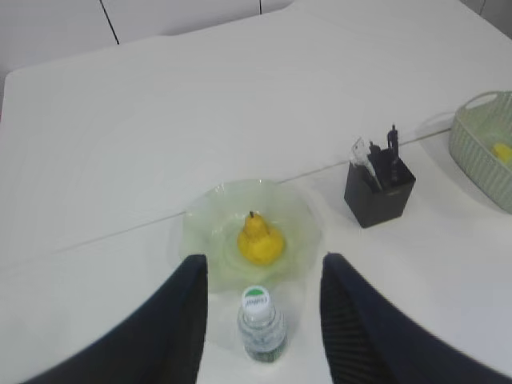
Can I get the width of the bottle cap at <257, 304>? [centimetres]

About 3.1cm across.

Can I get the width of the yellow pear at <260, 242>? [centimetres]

About 6.9cm across.

